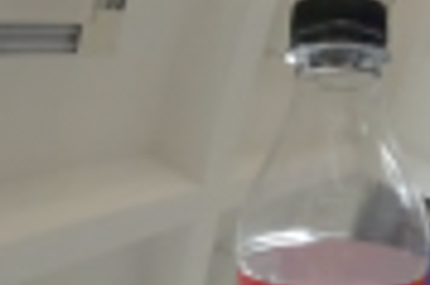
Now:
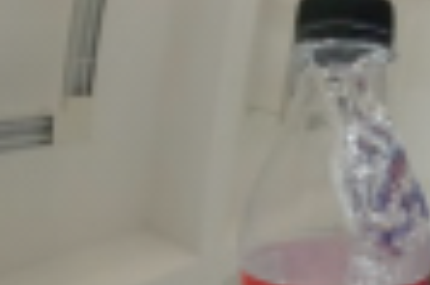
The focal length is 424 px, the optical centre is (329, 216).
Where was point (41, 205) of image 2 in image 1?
[52, 115]
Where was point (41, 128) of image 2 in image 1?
[67, 35]
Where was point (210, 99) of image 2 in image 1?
[235, 31]
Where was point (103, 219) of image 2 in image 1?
[112, 138]
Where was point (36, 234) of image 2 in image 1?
[43, 144]
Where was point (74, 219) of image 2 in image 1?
[83, 134]
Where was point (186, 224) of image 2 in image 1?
[193, 152]
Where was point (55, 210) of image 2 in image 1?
[66, 122]
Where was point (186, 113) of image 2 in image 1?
[208, 43]
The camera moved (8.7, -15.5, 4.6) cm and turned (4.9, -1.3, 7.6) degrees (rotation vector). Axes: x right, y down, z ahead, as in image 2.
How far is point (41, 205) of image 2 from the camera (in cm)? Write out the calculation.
Same point in image 1: (52, 115)
Lens distortion: too large to triangulate
Depth ≈ 242.3 cm
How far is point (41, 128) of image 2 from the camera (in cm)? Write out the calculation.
Same point in image 1: (67, 35)
Lens distortion: too large to triangulate
Depth ≈ 189.0 cm
